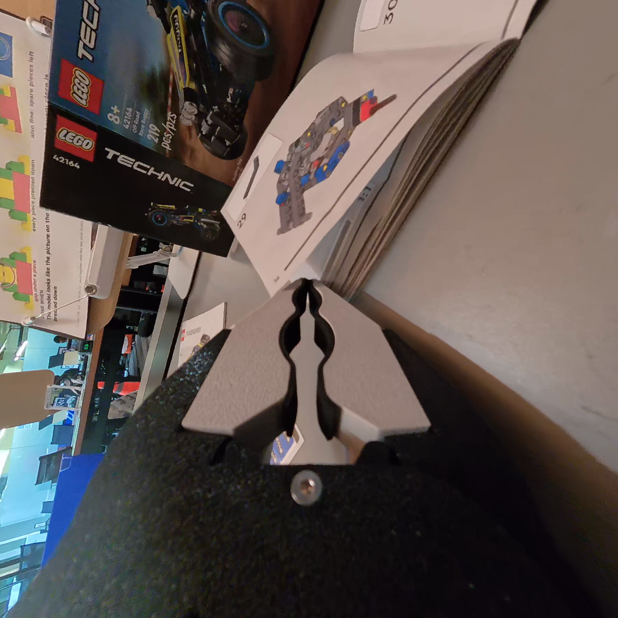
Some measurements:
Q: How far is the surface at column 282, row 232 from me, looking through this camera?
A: 12.9 cm
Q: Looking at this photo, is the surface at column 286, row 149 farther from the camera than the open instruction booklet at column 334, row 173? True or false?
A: true
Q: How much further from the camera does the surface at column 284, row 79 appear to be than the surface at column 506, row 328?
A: 12.6 cm
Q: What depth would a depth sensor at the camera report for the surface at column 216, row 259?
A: 30.6 cm
